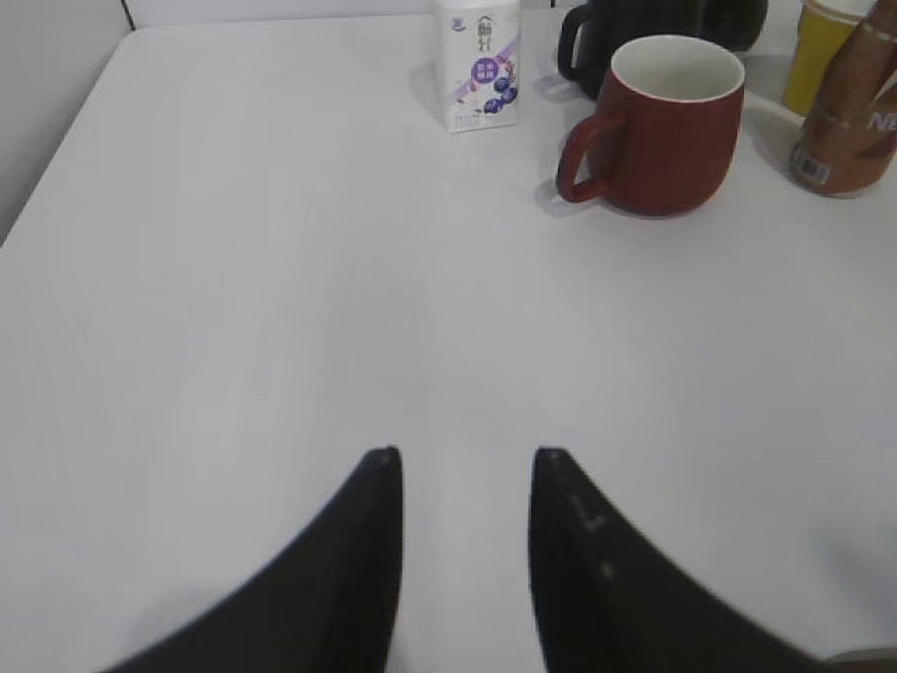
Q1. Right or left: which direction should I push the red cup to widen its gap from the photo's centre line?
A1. Right.

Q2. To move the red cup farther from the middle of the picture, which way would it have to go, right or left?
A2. Right.

